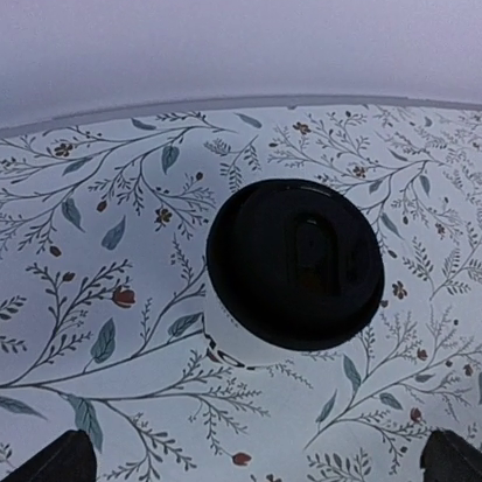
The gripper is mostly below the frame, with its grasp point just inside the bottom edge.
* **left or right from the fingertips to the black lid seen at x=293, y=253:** right
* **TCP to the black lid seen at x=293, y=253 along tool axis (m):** 0.093
